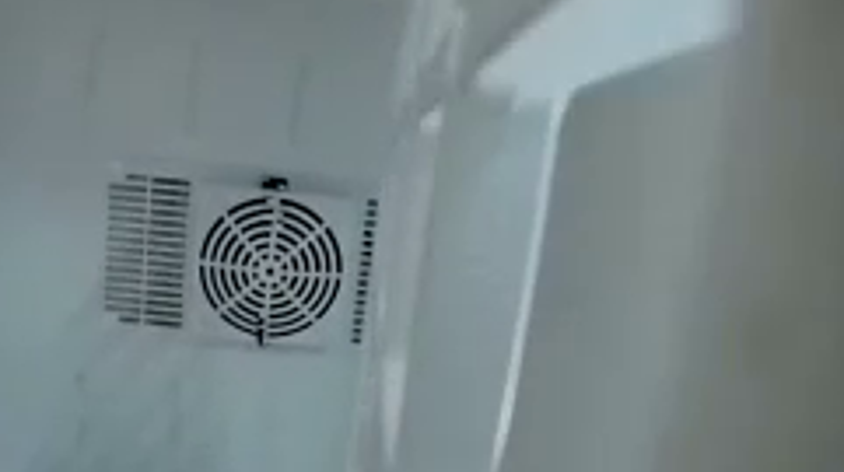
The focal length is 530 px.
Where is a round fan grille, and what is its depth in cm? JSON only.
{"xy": [274, 263], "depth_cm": 25.8}
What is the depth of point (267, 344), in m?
0.26
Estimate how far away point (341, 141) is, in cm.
25.6
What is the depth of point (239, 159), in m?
0.25
